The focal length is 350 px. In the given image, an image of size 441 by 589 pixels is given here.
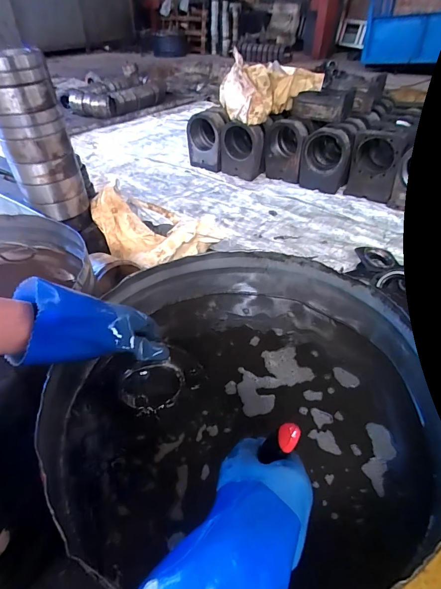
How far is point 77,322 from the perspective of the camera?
0.398 m

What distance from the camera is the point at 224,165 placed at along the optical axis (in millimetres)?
1654

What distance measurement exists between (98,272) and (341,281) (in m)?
0.573

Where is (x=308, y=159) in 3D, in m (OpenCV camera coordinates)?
(0.376, -0.575, 1.509)

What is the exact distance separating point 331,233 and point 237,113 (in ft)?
2.177

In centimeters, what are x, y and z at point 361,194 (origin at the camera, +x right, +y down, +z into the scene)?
(58.7, -41.7, 148.0)

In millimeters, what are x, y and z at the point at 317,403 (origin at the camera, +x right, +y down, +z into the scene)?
(149, 169, 547)

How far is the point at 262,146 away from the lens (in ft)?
5.043

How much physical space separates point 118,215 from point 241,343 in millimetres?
645

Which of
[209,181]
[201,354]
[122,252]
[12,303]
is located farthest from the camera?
[209,181]

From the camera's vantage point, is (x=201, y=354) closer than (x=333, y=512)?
No

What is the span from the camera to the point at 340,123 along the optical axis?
144.2 cm

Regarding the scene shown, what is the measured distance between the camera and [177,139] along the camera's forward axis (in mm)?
1927

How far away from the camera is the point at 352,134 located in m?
1.441

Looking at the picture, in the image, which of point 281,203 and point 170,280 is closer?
point 170,280

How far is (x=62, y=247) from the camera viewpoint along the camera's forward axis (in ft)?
2.669

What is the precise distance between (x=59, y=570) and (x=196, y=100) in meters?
2.438

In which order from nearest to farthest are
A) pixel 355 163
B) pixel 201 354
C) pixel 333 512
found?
pixel 333 512, pixel 201 354, pixel 355 163

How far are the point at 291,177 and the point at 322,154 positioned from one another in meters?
0.157

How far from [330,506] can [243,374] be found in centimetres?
21.9

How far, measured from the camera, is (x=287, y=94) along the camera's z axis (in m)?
1.512

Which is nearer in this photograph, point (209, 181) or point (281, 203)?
point (281, 203)

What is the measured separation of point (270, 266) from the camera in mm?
689
